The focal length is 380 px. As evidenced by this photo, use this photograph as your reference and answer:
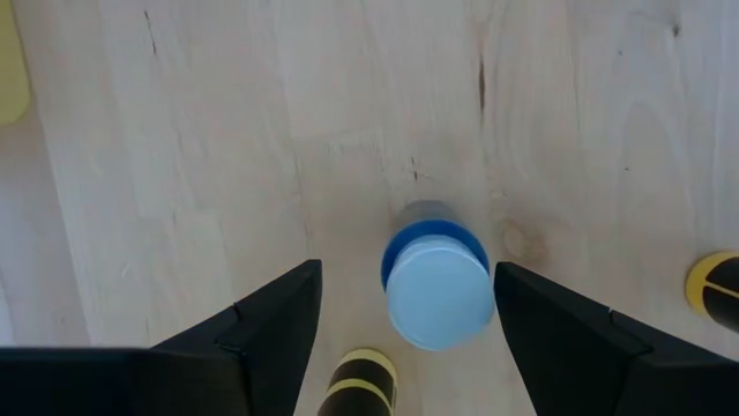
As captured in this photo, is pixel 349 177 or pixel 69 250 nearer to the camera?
pixel 349 177

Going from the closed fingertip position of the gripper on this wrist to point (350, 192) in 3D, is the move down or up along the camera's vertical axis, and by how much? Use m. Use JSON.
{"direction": "up", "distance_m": 0.029}

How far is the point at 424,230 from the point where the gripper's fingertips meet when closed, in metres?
0.016

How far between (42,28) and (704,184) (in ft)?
1.137

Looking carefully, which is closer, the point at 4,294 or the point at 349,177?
the point at 349,177

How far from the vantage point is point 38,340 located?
8.69 inches

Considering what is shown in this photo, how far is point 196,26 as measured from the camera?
0.627 ft

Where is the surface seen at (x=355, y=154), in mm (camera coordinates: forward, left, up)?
(189, 9, 29)

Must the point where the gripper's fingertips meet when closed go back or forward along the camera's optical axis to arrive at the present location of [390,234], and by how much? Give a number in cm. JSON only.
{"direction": "forward", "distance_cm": 8.2}

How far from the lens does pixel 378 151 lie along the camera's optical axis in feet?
0.617

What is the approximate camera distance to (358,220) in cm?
19.3

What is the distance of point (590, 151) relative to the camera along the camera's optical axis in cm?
17.7

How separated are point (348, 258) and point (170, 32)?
0.491 ft

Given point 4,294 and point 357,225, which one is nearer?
point 357,225

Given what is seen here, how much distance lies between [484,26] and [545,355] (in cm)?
15.4

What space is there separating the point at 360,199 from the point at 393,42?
7.9 cm

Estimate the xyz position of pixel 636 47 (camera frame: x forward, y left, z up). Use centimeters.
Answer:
(17.0, -12.2, 7.5)

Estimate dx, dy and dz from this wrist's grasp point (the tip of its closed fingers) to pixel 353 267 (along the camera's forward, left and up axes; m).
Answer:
(0.086, 0.020, -0.010)

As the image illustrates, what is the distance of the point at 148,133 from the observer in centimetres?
20.0

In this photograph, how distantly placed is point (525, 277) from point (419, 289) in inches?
1.04

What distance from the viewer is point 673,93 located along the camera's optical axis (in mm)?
171

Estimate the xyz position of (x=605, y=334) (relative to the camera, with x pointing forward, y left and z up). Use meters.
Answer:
(0.064, -0.040, -0.021)

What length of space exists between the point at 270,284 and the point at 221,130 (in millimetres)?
137

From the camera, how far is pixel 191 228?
20.3 centimetres

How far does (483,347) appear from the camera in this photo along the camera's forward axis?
0.632 feet
